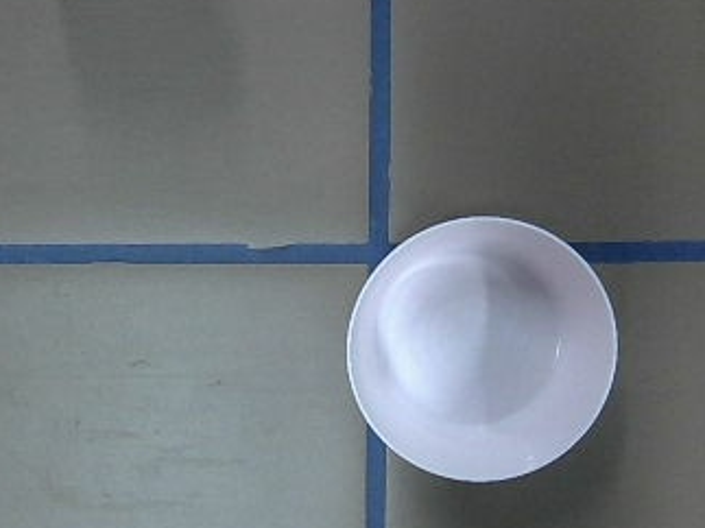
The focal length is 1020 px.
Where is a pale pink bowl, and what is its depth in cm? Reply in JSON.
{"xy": [483, 350], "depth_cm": 49.0}
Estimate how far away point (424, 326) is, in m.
0.489
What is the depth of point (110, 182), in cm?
49.5
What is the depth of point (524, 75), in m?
0.472
